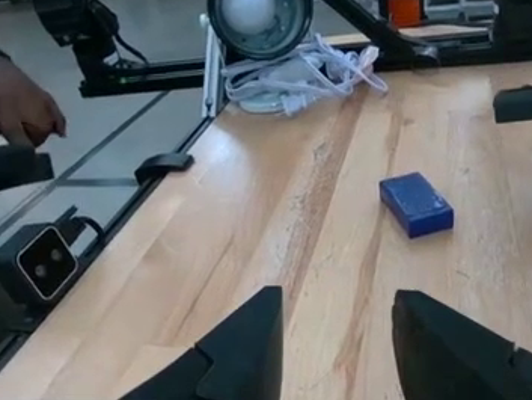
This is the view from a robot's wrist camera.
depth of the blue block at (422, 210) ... 35.2 cm.
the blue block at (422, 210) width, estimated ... 3.6 cm.
